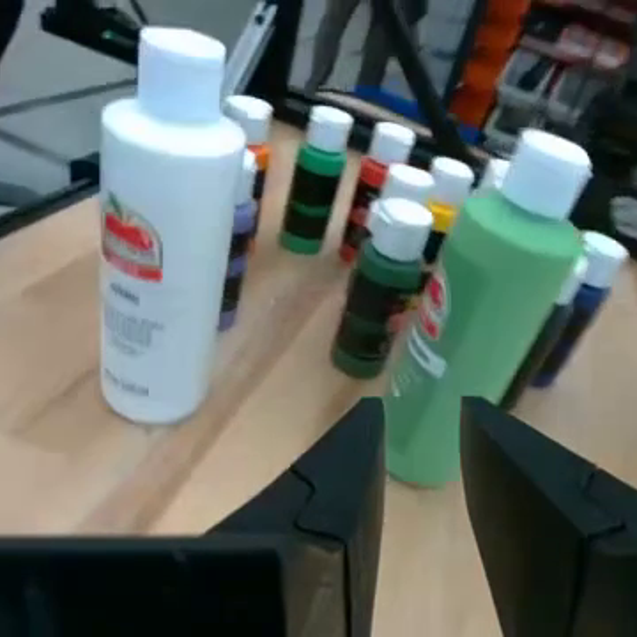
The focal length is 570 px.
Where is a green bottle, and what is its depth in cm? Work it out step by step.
Location: (492, 319)
Edge pixels: (432, 287), (536, 335)
Span in the image = sqrt((536 - 432)**2 + (335 - 287)**2) = 115 px
Real span ~ 4.5 cm
Depth = focal length * real span / span in the image = 570 * 4.5 / 115 = 22.3 cm
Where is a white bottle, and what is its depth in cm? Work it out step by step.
Location: (163, 266)
Edge pixels: (101, 224), (231, 227)
Span in the image = sqrt((231 - 101)**2 + (227 - 224)**2) = 130 px
Real span ~ 4.6 cm
Depth = focal length * real span / span in the image = 570 * 4.6 / 130 = 20.2 cm
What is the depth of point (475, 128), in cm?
227.2
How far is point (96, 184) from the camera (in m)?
0.415
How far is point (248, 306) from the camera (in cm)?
35.0
